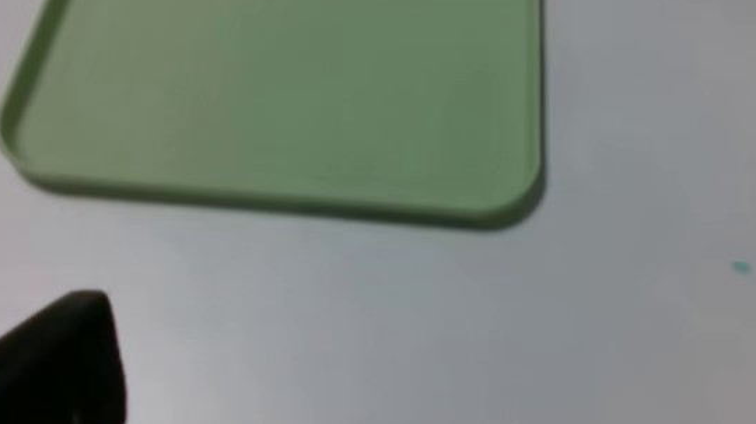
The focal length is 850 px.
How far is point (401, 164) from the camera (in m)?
0.408
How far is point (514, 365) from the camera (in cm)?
35.8
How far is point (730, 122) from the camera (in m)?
0.438
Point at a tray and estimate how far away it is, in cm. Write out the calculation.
Pixel: (305, 3)
Edge pixels: (44, 10), (541, 10)
Apparent size = 541 - 44 = 497 px
Real size ~ 26.2 cm
Depth = focal length * real size / apparent size = 850 * 26.2 / 497 = 44.8 cm
